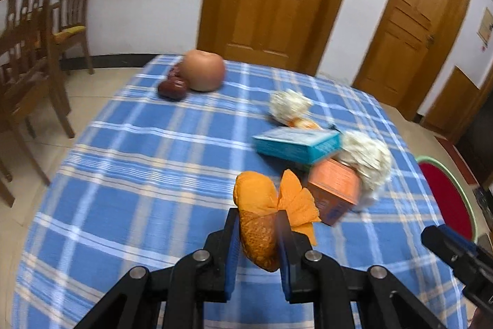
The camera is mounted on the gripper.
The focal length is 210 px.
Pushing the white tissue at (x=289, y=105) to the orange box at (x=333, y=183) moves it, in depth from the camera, closer
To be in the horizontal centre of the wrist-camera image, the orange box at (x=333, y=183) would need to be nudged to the left.
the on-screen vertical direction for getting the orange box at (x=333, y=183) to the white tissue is up
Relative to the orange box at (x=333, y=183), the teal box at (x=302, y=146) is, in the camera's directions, 1.1 inches left, 1.3 inches up and 0.1 inches forward.
